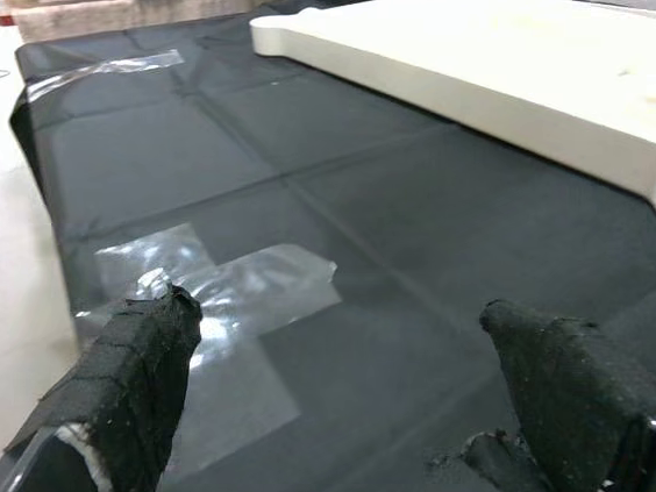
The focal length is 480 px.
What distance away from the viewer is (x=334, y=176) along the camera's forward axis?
0.337 meters

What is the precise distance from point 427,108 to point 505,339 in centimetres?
35.4

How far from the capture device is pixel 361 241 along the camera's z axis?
274 mm

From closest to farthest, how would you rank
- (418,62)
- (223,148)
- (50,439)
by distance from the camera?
1. (50,439)
2. (223,148)
3. (418,62)

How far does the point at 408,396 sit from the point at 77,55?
0.626 metres

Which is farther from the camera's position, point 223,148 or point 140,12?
point 140,12

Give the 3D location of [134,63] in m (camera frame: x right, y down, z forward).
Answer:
(-0.231, -0.218, 0.559)

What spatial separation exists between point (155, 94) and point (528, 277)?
39.6 cm

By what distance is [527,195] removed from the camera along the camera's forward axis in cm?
30.8

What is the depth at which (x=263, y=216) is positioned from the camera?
11.69 inches

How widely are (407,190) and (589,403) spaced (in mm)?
256

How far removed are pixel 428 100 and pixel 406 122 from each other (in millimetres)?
31

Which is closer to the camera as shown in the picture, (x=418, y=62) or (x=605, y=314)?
(x=605, y=314)

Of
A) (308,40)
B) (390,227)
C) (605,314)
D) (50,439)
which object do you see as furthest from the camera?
(308,40)

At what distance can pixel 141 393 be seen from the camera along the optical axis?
0.072 m

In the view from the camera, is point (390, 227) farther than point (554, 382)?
Yes

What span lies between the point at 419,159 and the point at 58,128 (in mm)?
315

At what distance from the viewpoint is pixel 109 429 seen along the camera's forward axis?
6.4cm

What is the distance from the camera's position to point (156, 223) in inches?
11.56

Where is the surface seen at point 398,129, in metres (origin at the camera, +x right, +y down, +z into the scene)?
(0.059, -0.097, 0.398)

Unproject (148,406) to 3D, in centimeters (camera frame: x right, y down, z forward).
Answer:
(-2.8, 2.5, 7.4)

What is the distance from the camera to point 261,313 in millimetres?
229

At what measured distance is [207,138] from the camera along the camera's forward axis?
39.0 cm
